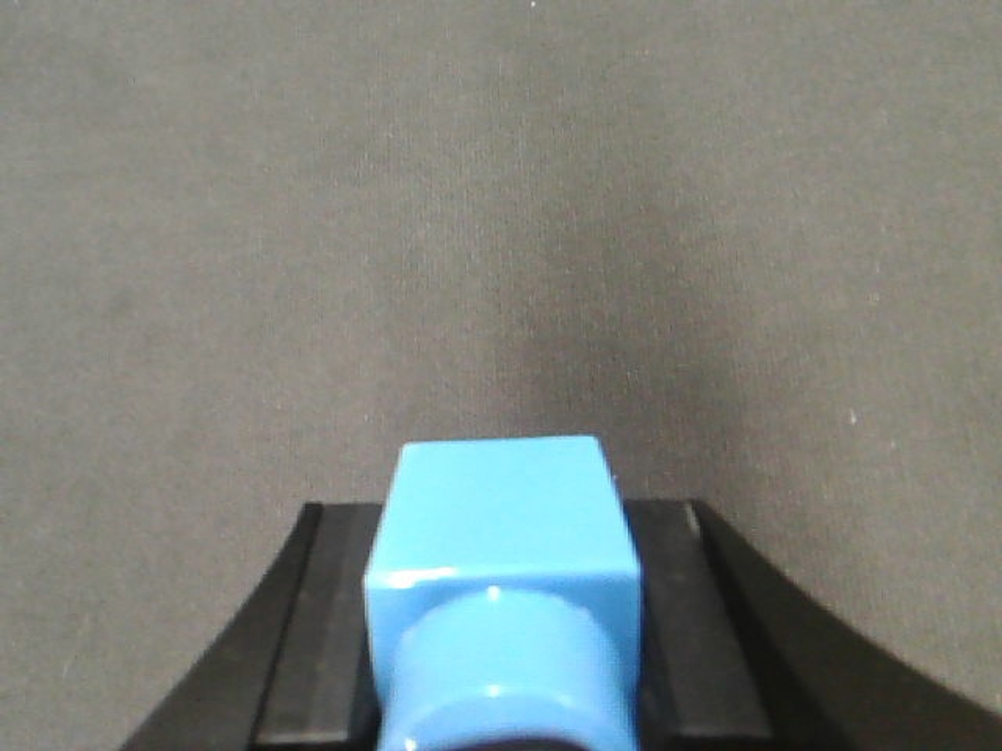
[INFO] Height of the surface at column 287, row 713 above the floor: 0.23 metres
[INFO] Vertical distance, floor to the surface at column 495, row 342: 0.00 metres
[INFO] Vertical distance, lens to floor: 0.31 metres
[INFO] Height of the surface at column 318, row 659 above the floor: 0.22 metres
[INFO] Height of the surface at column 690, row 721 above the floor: 0.22 metres
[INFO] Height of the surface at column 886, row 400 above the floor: 0.00 metres
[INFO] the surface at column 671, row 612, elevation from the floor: 0.21 metres
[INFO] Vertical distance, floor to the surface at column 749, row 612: 0.22 metres
